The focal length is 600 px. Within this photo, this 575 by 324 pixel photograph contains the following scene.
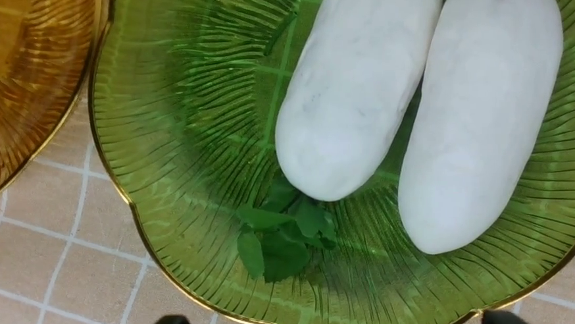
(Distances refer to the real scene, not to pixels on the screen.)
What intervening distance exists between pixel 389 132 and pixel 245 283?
106 mm

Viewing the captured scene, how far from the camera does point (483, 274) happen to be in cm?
28.7

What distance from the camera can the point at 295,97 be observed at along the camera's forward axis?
11.71 inches

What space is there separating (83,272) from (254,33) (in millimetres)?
176

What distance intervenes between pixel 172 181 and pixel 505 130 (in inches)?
6.87

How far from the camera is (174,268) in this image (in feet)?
0.995

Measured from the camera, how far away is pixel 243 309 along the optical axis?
0.296 m

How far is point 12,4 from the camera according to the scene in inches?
14.77

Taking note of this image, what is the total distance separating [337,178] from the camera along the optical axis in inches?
11.59

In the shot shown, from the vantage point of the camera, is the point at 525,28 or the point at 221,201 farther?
the point at 221,201

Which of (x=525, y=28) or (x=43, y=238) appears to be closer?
(x=525, y=28)

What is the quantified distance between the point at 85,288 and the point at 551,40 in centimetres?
28.7

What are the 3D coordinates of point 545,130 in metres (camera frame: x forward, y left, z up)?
(0.284, -0.123, 0.015)

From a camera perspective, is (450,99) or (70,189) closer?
(450,99)

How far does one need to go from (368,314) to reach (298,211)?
64mm

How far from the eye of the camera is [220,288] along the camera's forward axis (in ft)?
0.991

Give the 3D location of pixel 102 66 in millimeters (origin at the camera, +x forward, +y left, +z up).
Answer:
(322, 98, 50)

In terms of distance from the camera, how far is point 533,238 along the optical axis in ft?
0.935

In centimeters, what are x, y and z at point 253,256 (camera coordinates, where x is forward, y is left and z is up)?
(30.4, 1.7, -4.9)

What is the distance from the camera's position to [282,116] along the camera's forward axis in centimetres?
30.2

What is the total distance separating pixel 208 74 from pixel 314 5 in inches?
2.82
